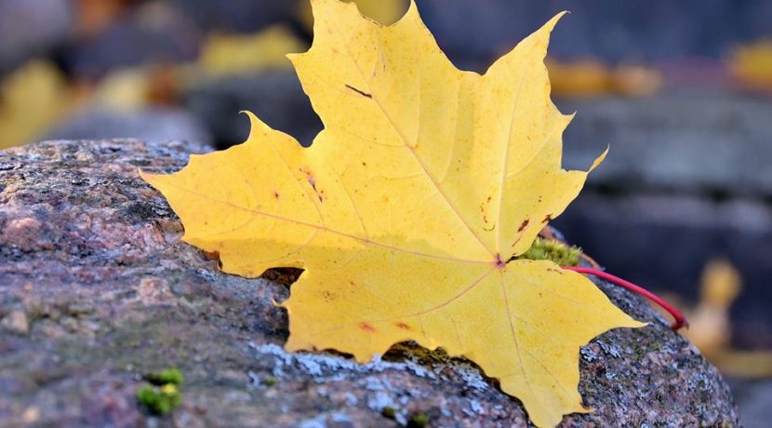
distance from the moss clump at <552, 252> to the leaf stem at <636, 290> ... 1.6 in.
the leaf stem at <636, 290> z-depth ... 16.4 in.
the moss clump at <552, 252> depth (from camera) ... 17.5 in.
depth at the surface at <445, 142> ... 15.5 in.
the surface at <480, 290> observed depth ... 15.2 in.
spatial distance the surface at <445, 142> to the surface at <512, 238> ... 1.4 in.
3D distance between the surface at <385, 190> and the surface at <480, 290> ... 1.7 in.
